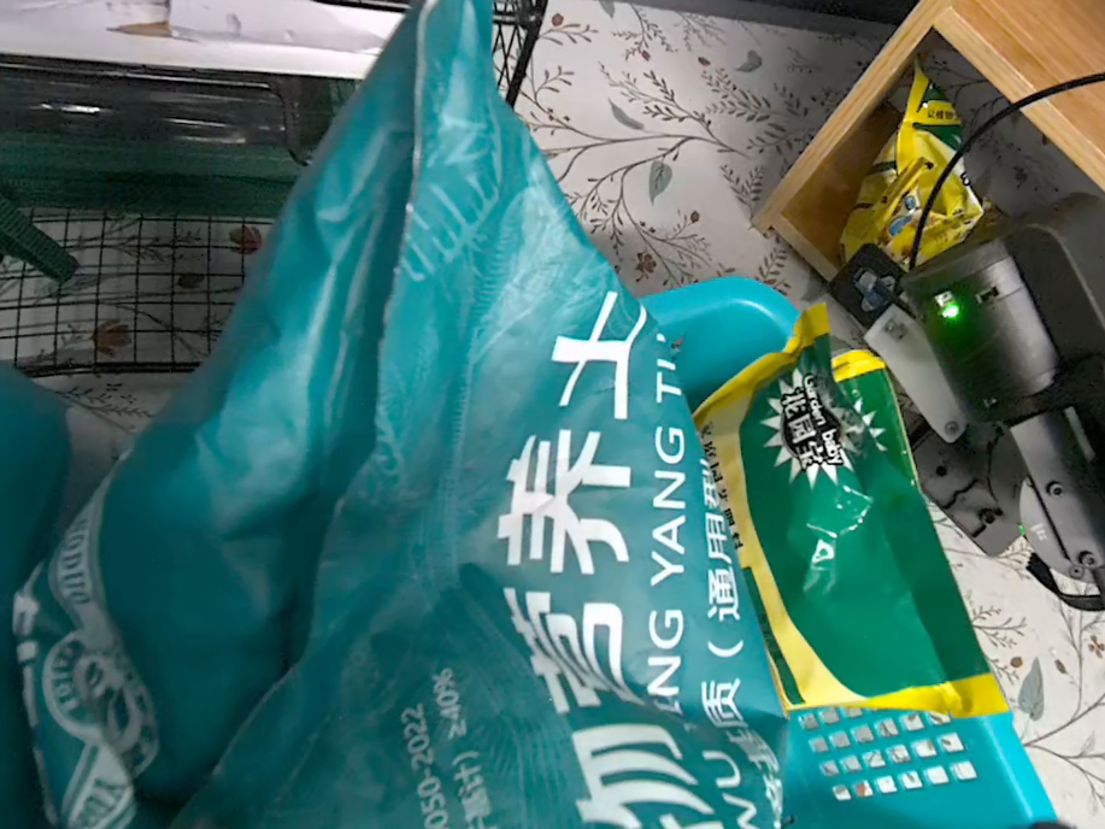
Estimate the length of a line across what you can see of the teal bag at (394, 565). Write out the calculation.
Actual size ~ 14.1 cm
Endpoints: (18, 620), (724, 518)
Size in pixels = sqrt((724 - 18)**2 + (620 - 518)**2) = 713 px
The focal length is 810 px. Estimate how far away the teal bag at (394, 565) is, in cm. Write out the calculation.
Depth = focal length * actual size / size in pixels = 810 * 14.1 / 713 = 16.0 cm
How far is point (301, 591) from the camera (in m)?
0.12
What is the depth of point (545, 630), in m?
0.17
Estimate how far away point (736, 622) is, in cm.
19.8
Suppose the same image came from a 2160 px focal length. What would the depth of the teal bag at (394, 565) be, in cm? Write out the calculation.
Depth = focal length * actual size / size in pixels = 2160 * 14.1 / 713 = 42.7 cm
